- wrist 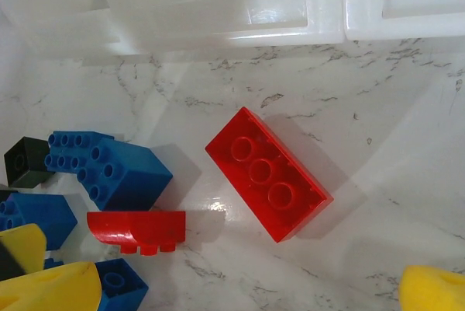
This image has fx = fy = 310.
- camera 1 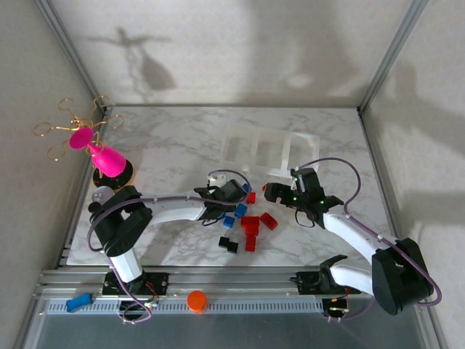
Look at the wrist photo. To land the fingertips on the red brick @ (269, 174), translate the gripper 0.9 cm to the right, 0.3 cm up and 6.6 cm forward.
